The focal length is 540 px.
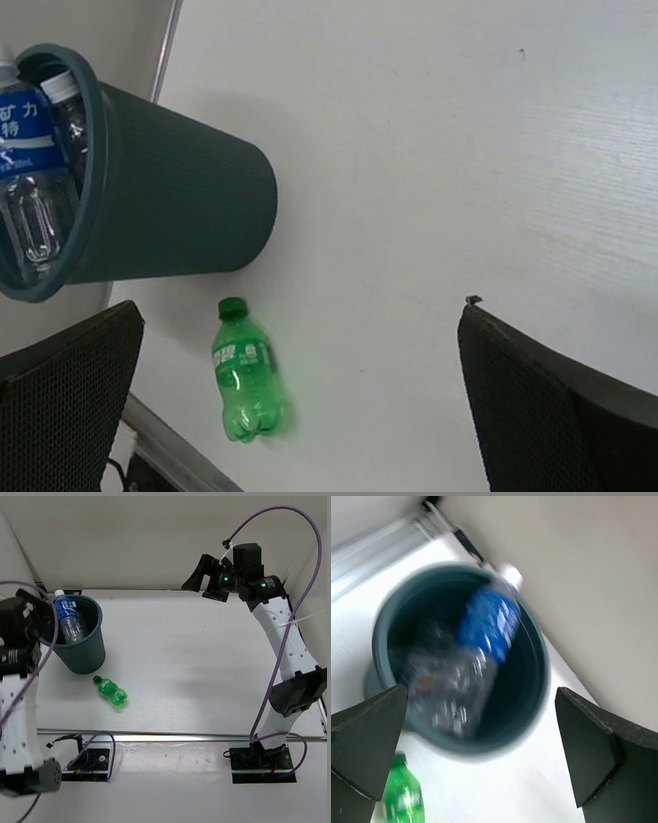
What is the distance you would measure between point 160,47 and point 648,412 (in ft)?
2.946

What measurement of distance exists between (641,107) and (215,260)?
0.415 metres

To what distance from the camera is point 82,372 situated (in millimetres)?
112

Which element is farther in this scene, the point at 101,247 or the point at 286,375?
the point at 286,375

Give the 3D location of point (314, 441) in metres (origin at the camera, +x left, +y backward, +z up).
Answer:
(0.015, -0.566, -0.209)

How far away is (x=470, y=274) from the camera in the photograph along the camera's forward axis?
1.564 feet

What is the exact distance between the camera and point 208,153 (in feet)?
1.726

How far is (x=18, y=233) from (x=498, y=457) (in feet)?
1.544

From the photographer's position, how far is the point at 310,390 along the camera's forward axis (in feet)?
1.879

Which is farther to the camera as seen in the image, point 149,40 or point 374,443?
point 149,40

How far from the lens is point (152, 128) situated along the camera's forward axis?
1.516 ft

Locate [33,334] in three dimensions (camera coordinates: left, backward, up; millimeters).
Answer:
(465, -827, -140)

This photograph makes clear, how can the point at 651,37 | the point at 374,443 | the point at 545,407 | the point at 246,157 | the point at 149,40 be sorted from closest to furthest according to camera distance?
the point at 545,407
the point at 651,37
the point at 374,443
the point at 246,157
the point at 149,40

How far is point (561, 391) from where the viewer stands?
0.085 meters

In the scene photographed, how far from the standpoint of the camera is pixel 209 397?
0.666 m

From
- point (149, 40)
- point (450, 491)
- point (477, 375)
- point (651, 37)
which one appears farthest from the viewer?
point (149, 40)

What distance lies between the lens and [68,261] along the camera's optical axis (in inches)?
16.38

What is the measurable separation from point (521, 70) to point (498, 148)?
0.068 meters

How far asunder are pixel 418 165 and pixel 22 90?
366 mm

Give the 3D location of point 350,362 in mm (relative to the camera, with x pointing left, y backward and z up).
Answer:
(-21, -545, -118)

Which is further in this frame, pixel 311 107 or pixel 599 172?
pixel 311 107

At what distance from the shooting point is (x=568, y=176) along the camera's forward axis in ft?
1.423

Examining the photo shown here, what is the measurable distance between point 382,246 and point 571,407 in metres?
0.452
